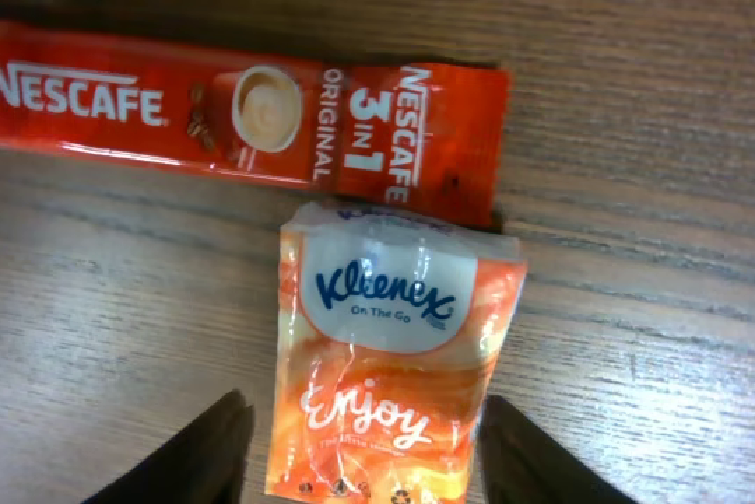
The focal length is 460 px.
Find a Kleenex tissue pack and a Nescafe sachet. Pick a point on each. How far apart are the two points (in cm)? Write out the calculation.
Kleenex tissue pack: at (401, 370), depth ~ 9.9 cm
Nescafe sachet: at (214, 104), depth ~ 10.6 cm
Offset across the image ~ 7.4 cm
Depth offset = 10.6 - 9.9 = 0.7 cm
Total distance = sqrt(offset across the image**2 + depth offset**2) = sqrt(7.4**2 + 0.7**2) = 7.4 cm
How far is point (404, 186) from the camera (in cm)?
10.5
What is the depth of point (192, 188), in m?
0.125
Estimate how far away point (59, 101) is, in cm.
11.2
